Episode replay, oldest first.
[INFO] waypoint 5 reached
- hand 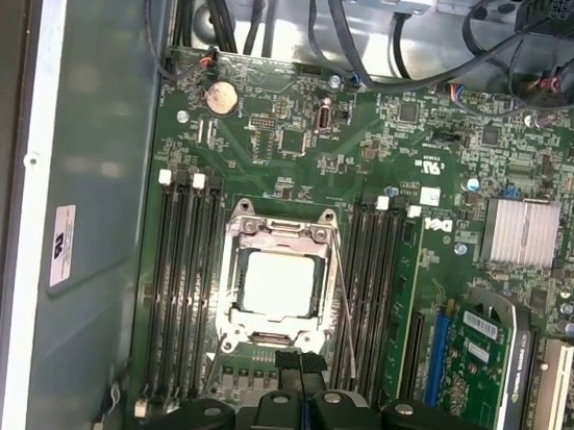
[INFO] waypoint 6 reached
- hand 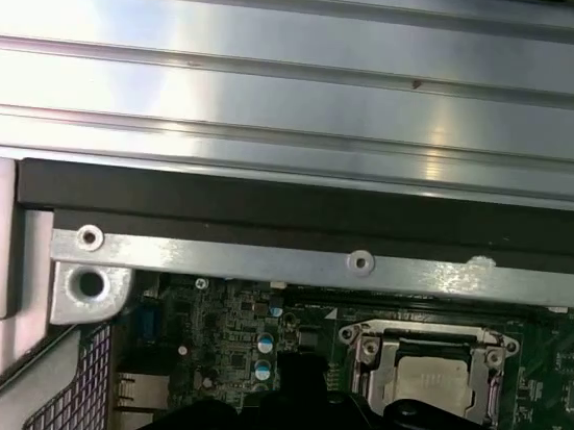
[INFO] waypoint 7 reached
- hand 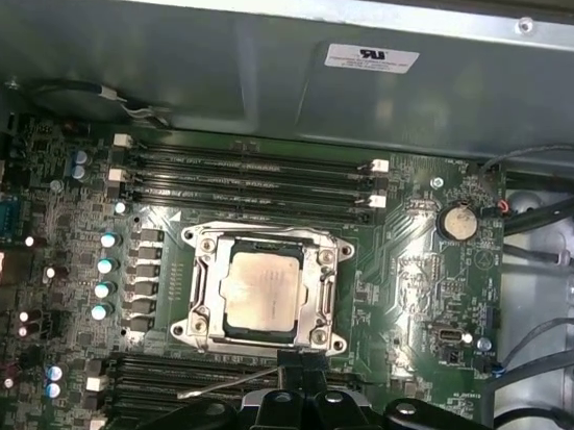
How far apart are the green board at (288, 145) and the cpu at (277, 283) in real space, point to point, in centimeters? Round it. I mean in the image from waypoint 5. 9
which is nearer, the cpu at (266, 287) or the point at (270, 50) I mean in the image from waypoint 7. point at (270, 50)
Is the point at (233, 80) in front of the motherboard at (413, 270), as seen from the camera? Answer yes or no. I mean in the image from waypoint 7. Yes
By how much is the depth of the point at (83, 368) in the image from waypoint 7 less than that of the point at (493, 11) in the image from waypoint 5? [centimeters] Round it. 6
